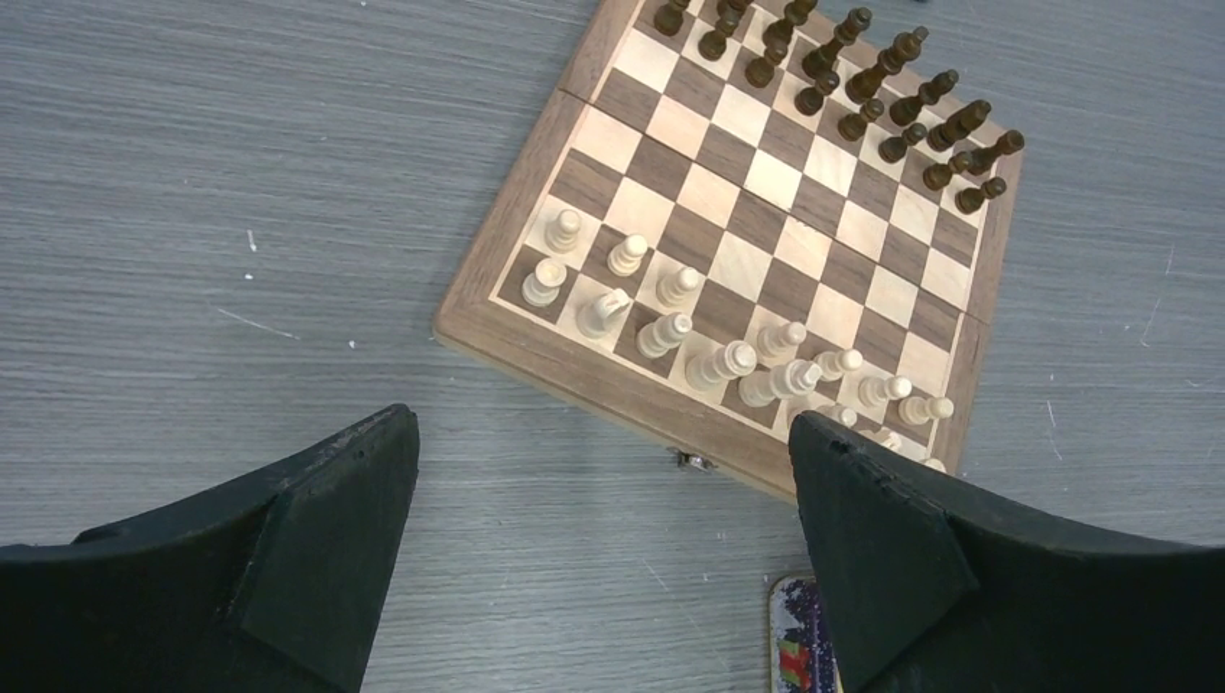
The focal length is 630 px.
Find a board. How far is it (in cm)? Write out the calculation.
Position in the image: (682, 155)
Edges: (532, 131), (987, 339)
Apparent span = sqrt((987 - 532)^2 + (339 - 131)^2) = 500 px
Real span: about 28.9 cm
Distance = focal length * real span / apparent span = 630 * 28.9 / 500 = 36.4 cm
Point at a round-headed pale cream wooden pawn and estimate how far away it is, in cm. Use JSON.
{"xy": [920, 410], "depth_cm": 33.9}
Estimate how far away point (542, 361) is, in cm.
29.4
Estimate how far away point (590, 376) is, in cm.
29.9
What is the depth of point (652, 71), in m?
0.34
